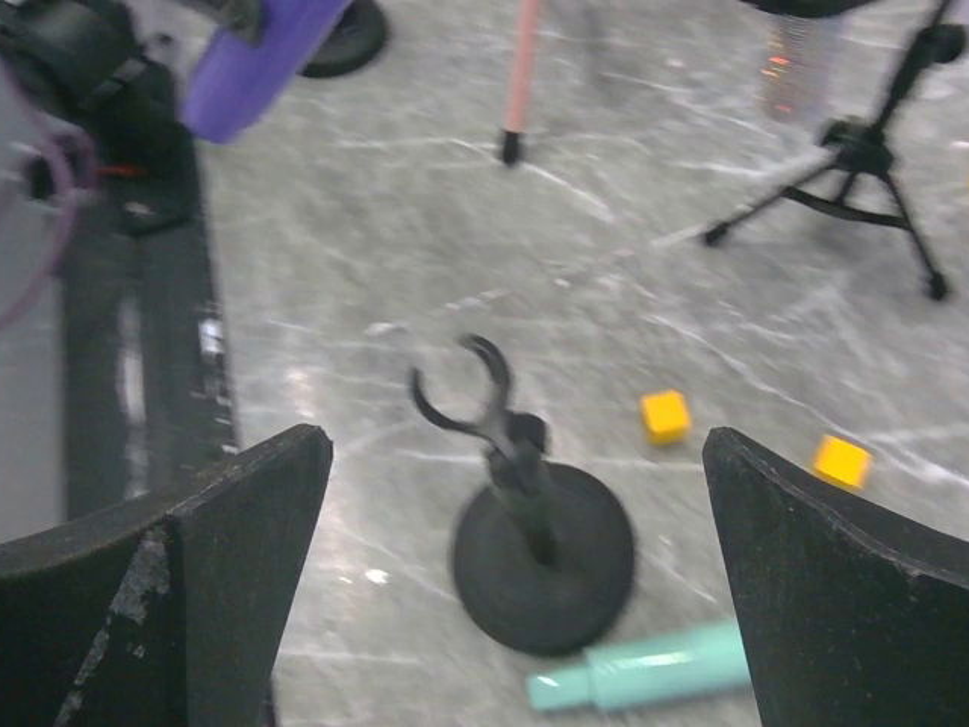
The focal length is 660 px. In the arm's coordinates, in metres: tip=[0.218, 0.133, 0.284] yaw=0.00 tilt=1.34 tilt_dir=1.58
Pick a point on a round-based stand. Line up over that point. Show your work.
Round-based stand: pixel (541, 606)
Going straight down, the gripper lands at: (547, 595)
Offset right in the image ≈ -0.003 m
Offset up in the image ≈ -0.006 m
Image right, in the arm's axes = (cos(yaw), sin(yaw)) = (cos(0.00), sin(0.00)) = (1.000, 0.000)
Image up, in the arm's axes = (-sin(yaw), cos(yaw)) = (0.000, 1.000)
Move = offset right × image right + offset up × image up = -0.003 × (1.000, 0.000) + (-0.006) × (0.000, 1.000) = (-0.003, -0.006) m
Target = tip + move = (0.218, 0.133) + (-0.003, -0.006) = (0.215, 0.127) m
Length of the move = √((-0.003)² + (-0.006)²) = 0.007 m
Lined up already (within 0.02 m)? 0.007 < 0.02, so yes
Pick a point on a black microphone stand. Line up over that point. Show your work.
Black microphone stand: pixel (853, 137)
Going straight down, the gripper lands at: (547, 595)
Offset right in the image ≈ 0.210 m
Offset up in the image ≈ 0.285 m
Image right, in the arm's axes = (cos(yaw), sin(yaw)) = (cos(0.00), sin(0.00)) = (1.000, 0.000)
Image up, in the arm's axes = (-sin(yaw), cos(yaw)) = (0.000, 1.000)
Move = offset right × image right + offset up × image up = 0.210 × (1.000, 0.000) + 0.285 × (0.000, 1.000) = (0.210, 0.285) m
Target = tip + move = (0.218, 0.133) + (0.210, 0.285) = (0.428, 0.418) m
Length of the move = √(0.210² + 0.285²) = 0.354 m
Lined up already (within 0.02 m)? 0.354 ≥ 0.02, so no
